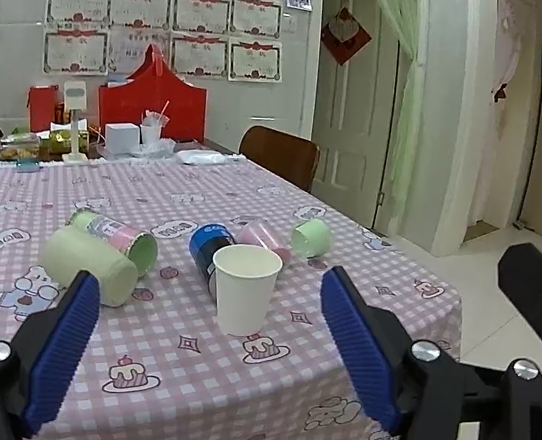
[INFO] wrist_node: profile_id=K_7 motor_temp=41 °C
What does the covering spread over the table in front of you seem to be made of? Printed cloth or fabric
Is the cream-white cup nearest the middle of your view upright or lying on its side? It is standing upright.
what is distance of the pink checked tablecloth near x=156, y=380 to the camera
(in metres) 0.332
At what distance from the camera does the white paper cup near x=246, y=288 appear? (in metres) 0.385
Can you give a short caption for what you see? Cups and cylinders on a patterned table
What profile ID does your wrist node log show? The log shows the profile ID K_7.
